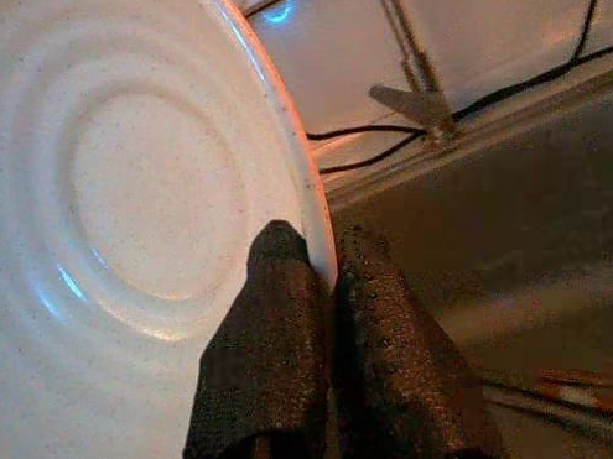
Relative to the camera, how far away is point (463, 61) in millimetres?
507

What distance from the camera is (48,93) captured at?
14.2 centimetres

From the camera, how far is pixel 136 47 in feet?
0.398

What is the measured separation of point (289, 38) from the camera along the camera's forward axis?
0.498 metres

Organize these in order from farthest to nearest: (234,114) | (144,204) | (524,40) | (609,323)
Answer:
1. (524,40)
2. (609,323)
3. (144,204)
4. (234,114)

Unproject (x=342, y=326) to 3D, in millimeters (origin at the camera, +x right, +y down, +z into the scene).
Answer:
(5, 14, 76)

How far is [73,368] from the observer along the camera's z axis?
0.163m

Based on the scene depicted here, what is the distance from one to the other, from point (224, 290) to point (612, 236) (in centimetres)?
41.3

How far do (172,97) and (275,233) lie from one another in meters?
0.060

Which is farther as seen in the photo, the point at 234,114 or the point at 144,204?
the point at 144,204

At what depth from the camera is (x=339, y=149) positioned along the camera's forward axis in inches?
20.75

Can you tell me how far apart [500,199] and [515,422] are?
0.184 meters

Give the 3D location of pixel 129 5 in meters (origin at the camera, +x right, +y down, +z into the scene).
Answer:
(-0.041, -0.052, 0.111)

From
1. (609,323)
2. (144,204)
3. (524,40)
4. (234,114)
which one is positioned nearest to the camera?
(234,114)

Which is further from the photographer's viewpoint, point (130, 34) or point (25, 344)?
point (25, 344)

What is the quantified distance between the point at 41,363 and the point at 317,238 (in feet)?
0.426

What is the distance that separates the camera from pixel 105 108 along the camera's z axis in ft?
0.459

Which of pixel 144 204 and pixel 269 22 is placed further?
pixel 269 22

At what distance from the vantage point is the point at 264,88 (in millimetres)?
72

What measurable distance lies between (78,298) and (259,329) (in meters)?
0.122

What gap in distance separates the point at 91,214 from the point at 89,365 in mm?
50

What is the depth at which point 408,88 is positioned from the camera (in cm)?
50.5

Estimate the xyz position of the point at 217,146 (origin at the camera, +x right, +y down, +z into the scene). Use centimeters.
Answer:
(-2.3, -2.1, 12.6)
